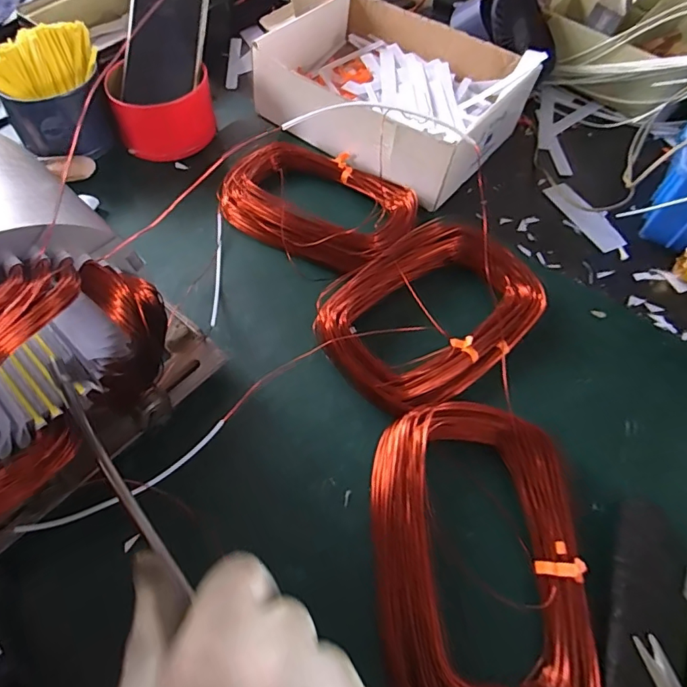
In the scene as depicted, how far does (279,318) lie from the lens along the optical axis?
395mm

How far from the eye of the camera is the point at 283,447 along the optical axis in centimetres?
34.3

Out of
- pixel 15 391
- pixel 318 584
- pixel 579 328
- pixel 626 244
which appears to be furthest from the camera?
pixel 626 244

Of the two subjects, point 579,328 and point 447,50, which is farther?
point 447,50

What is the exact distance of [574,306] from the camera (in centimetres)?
43.5

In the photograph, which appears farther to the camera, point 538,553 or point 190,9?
point 190,9

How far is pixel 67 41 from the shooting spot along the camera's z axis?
1.364 feet

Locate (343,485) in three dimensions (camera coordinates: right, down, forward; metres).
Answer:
(-0.002, 0.093, 0.340)

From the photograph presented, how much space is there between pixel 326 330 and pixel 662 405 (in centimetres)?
25.5

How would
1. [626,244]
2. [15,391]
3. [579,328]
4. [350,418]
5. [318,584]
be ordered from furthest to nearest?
1. [626,244]
2. [579,328]
3. [350,418]
4. [318,584]
5. [15,391]

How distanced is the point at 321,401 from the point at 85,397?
16.4cm

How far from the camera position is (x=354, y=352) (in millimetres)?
362

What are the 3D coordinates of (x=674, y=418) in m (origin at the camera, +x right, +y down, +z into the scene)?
(0.238, 0.051, 0.391)

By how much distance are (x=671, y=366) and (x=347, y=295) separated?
0.259 m

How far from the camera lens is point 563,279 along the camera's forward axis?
0.450 meters

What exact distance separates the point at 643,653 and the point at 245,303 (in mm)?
329

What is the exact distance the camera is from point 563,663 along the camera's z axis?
29.3 centimetres

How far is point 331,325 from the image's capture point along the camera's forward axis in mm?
382

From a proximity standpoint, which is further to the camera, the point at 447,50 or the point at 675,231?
the point at 447,50

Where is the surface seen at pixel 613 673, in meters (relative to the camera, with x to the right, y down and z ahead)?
(0.141, 0.173, 0.300)

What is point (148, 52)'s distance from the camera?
44.0cm

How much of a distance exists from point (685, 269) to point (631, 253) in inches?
1.75

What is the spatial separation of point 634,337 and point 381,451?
0.240 meters
